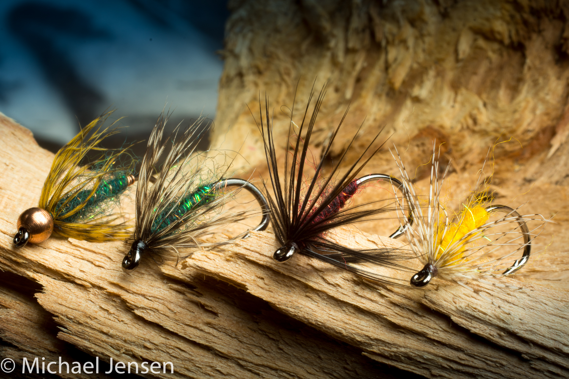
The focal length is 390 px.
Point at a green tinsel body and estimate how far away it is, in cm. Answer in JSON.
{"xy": [94, 200], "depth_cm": 3.8}
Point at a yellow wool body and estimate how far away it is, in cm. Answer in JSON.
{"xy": [461, 231], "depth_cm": 3.6}
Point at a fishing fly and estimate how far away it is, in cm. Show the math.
Position in the image: (322, 199)
Endpoints: (266, 99), (375, 279)
Apparent size = sqrt((375 - 266)**2 + (279 - 99)**2) = 210 px
True size ~ 1.8 cm
Depth = focal length * true size / apparent size = 390 * 1.8 / 210 = 3.3 cm
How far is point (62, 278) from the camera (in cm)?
3.3
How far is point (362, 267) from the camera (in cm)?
3.3
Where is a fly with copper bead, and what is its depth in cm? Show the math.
Position in the image: (80, 191)
Endpoints: (21, 246), (117, 130)
Apparent size = sqrt((117 - 21)**2 + (246 - 130)**2) = 151 px
True size ~ 1.5 cm
Depth = focal length * true size / apparent size = 390 * 1.5 / 151 = 3.9 cm
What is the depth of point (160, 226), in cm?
3.5
